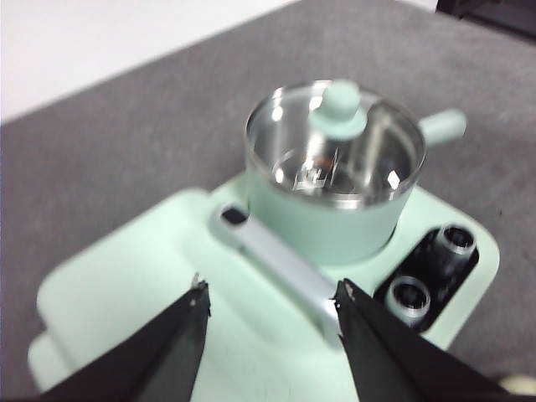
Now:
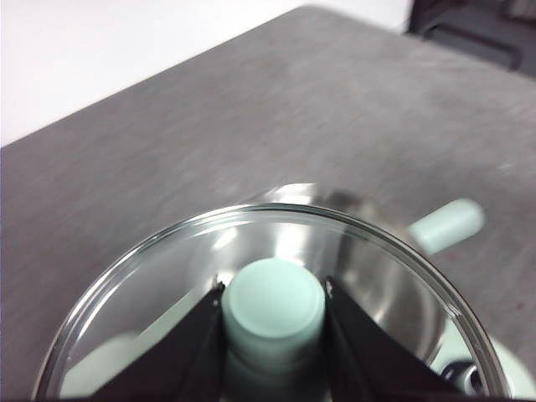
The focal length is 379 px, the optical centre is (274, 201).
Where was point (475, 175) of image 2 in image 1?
[476, 120]
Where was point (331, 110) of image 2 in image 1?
[356, 67]
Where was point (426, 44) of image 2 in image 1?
[447, 18]
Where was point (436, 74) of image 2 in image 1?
[453, 43]
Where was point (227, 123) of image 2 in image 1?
[267, 75]
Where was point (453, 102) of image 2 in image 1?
[465, 65]
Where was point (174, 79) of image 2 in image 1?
[224, 41]
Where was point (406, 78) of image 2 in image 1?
[425, 44]
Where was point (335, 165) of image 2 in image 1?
hidden
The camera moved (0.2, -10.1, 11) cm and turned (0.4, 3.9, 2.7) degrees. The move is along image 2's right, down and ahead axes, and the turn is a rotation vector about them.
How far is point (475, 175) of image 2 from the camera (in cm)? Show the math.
In image 1: (476, 120)
Lens distortion: small
With the camera's turn undone = (476, 120) rotated by (-0.4, -3.9, -2.7) degrees = (440, 117)
Shift in y = 117 - 175 = -58 px
Pixels from centre = 117 - 201 = -84 px
Depth = (focal length * move down - pixels from centre * move ahead) / shift = (379 * (-10.1) - (-84) * 11) / (-58) = (-3827.9 - (-924)) / (-58) = -2903.9 / (-58) = 50.1 cm
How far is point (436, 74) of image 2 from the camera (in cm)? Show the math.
In image 1: (453, 43)
Lens distortion: small
With the camera's turn undone = (453, 43) rotated by (-0.4, -3.9, -2.7) degrees = (415, 43)
Shift in y = 43 - 74 = -31 px
Pixels from centre = 43 - 201 = -158 px
Depth = (focal length * move down - pixels from centre * move ahead) / shift = (379 * (-10.1) - (-158) * 11) / (-31) = (-3827.9 - (-1738)) / (-31) = -2089.9 / (-31) = 67.4 cm
